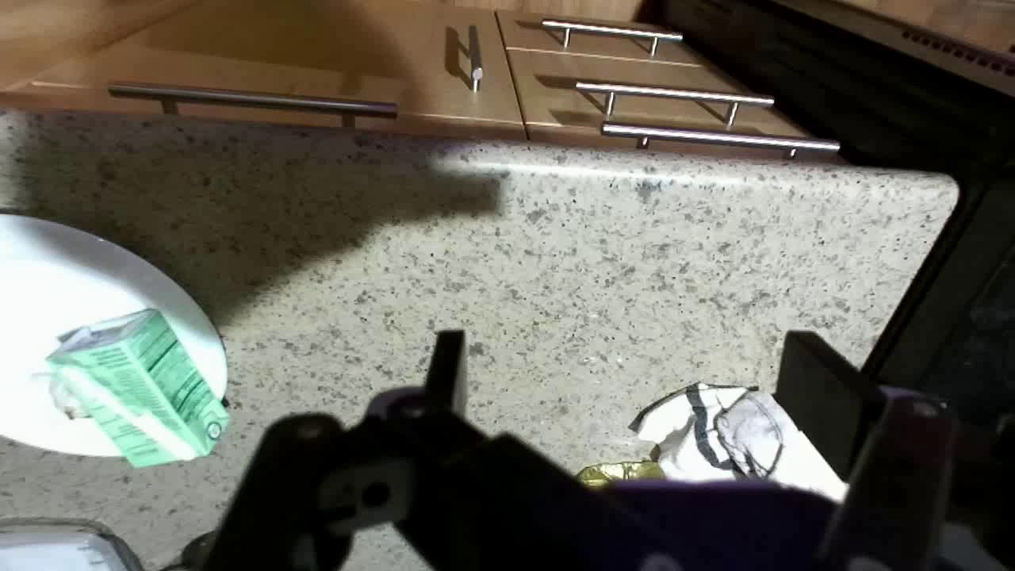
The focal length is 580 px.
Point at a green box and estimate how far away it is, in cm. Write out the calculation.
Position in the image: (143, 396)
Edges: (95, 324), (185, 459)
Apparent size = √((185 - 95)² + (459 - 324)²) = 162 px
Real size ≈ 11.6 cm
Distance from the camera = focal length × real size / apparent size = 580 × 11.6 / 162 = 41.5 cm
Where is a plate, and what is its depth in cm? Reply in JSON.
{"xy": [55, 277], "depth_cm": 39.8}
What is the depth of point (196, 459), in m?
0.526
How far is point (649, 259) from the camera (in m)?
0.441
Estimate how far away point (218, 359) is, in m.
0.439
